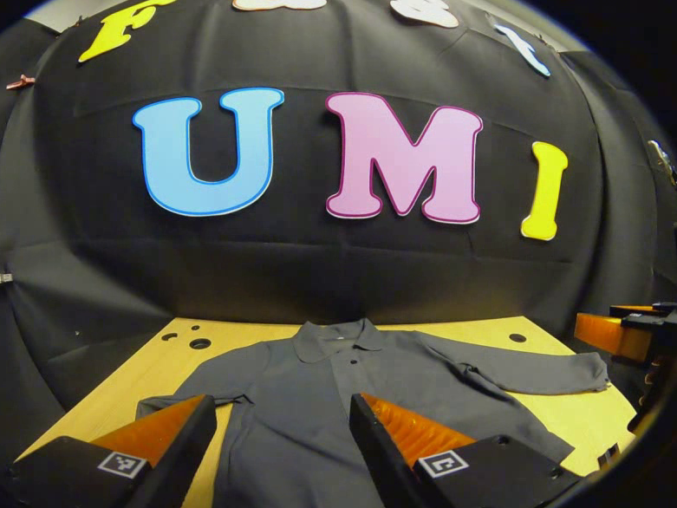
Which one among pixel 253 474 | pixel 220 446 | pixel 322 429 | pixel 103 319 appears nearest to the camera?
pixel 253 474

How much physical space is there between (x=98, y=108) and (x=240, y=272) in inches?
24.65

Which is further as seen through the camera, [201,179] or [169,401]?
[201,179]

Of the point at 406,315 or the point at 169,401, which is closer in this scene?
the point at 169,401

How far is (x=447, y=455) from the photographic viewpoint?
73mm

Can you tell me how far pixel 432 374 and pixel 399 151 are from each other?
0.510 meters

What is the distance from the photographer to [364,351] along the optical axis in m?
0.585

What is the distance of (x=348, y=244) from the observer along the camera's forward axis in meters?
0.610

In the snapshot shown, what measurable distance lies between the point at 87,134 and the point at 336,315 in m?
0.847

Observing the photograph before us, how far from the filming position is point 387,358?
55.6 centimetres

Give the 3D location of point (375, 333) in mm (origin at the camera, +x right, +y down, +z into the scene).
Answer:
(97, 216, 653)

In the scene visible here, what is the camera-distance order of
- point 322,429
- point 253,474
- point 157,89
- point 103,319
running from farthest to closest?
point 103,319, point 157,89, point 322,429, point 253,474

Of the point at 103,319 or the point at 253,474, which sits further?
the point at 103,319

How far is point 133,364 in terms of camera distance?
430mm

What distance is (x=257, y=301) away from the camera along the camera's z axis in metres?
0.654

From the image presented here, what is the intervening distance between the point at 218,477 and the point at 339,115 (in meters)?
0.708

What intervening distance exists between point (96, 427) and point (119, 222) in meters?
0.536

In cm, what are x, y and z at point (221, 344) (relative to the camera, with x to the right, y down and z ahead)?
(-26.6, 23.9, 57.0)

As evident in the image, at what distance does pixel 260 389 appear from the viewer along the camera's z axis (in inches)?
16.62

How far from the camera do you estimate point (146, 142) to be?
464mm

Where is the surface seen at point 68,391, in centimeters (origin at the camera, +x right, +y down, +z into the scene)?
(-72.2, 42.6, 39.3)

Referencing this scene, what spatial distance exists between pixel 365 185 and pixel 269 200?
7.93 inches

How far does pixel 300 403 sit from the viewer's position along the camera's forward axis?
0.395m
